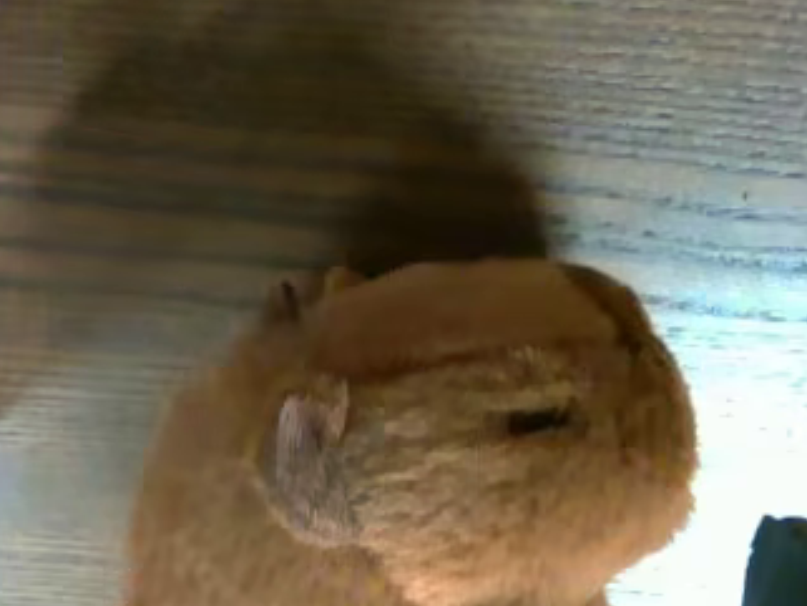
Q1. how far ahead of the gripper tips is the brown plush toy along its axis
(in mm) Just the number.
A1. 12

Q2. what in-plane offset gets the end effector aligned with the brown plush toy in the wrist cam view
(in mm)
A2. 6 to the right / 2 up

